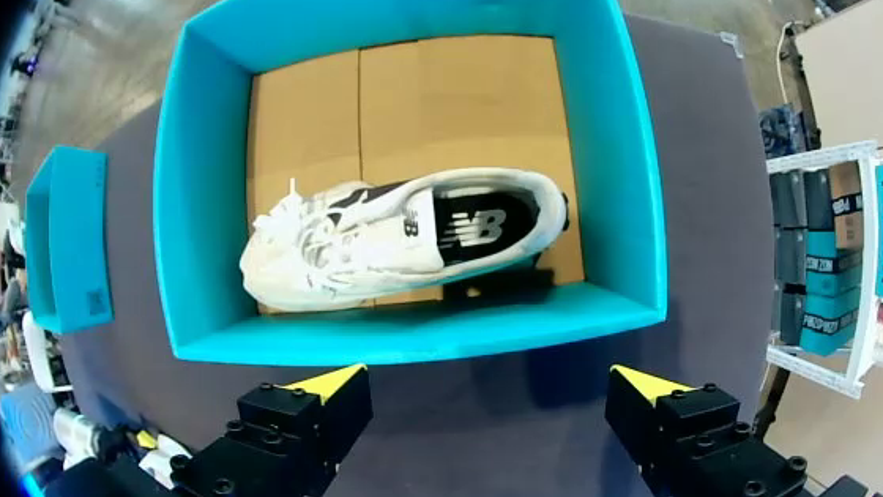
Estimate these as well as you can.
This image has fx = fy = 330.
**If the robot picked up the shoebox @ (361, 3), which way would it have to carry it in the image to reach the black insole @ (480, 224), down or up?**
Down.

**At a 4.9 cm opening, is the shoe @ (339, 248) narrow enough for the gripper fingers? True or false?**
False.

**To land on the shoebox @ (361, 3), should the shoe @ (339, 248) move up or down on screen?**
Up.

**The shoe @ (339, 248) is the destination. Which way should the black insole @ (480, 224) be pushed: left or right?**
Left.

